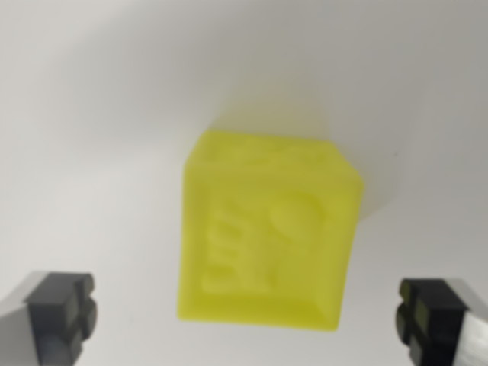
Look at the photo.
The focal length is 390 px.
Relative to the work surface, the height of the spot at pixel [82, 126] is 0 inches.
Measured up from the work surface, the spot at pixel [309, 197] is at 2 inches.
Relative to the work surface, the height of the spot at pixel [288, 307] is 2 inches.
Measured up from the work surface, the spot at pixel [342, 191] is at 2 inches.
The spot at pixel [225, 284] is 2 inches above the work surface.
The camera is 6 inches above the work surface.
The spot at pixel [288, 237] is 2 inches above the work surface.
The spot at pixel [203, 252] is 2 inches above the work surface.
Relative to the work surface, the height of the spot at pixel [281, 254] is 2 inches.
